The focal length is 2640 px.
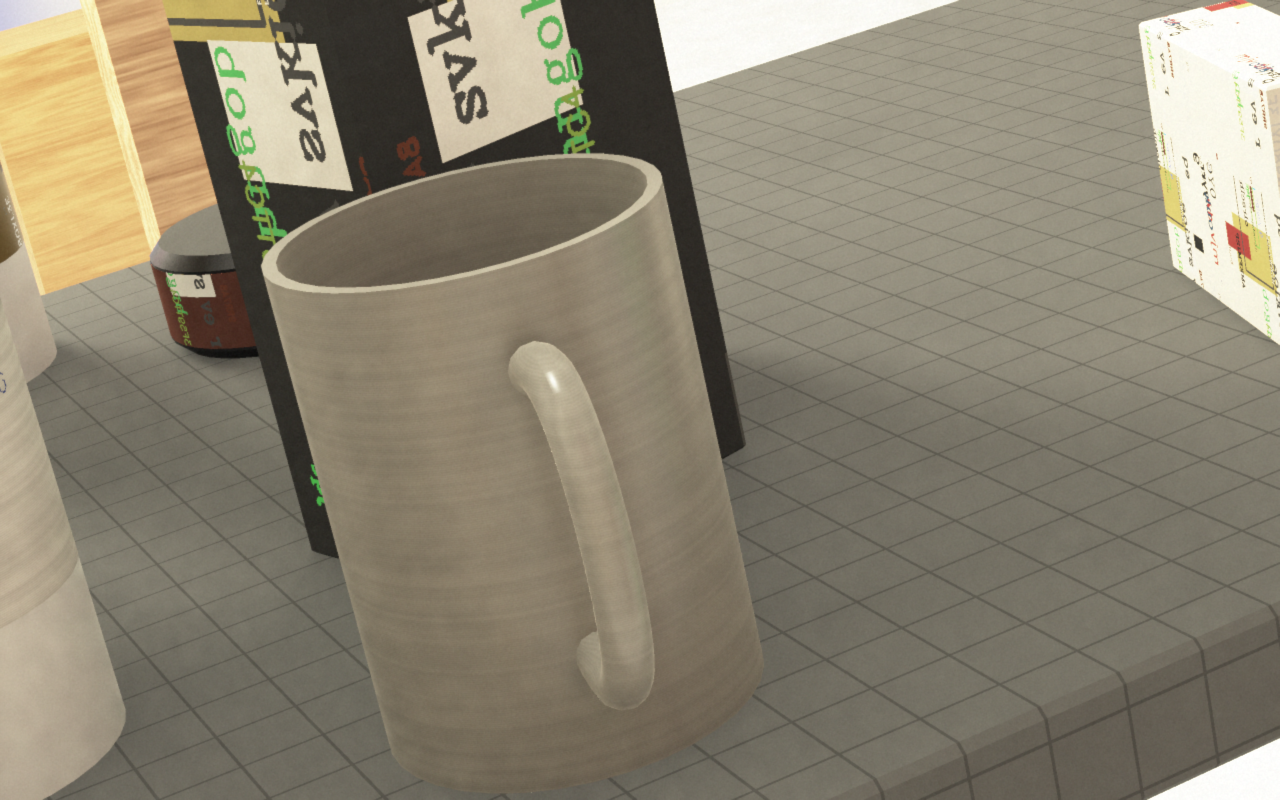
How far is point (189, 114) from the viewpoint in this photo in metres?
2.58

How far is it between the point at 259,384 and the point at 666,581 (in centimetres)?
31.8

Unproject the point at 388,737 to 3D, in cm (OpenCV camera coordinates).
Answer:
(-5.3, 7.1, 55.1)

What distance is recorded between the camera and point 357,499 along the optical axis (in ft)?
1.69

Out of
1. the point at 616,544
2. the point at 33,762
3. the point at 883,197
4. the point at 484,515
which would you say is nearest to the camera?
the point at 616,544

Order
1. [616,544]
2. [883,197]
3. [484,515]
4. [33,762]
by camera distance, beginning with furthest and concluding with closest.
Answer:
[883,197] > [33,762] > [484,515] > [616,544]

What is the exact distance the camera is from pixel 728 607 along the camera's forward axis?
1.758 feet

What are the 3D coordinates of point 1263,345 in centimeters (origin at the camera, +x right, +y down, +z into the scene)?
(15.8, -1.4, 66.8)

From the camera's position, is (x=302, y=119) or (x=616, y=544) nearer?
(x=616, y=544)

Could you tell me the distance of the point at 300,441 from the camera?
0.65 meters

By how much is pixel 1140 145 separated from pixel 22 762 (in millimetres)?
443

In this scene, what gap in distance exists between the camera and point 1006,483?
620 millimetres

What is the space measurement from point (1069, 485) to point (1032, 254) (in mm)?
174

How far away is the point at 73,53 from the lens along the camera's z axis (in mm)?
3701

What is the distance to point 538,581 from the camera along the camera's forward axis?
0.51 meters

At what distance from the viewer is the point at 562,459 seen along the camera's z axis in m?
0.47

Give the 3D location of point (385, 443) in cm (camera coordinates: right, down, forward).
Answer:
(-4.9, 0.8, 50.4)

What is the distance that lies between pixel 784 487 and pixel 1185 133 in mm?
151

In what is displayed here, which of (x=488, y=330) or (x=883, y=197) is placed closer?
(x=488, y=330)

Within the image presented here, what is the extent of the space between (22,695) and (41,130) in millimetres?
3254

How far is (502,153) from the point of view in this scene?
0.61m

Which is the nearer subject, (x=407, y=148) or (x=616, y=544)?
(x=616, y=544)

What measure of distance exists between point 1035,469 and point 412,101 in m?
0.17
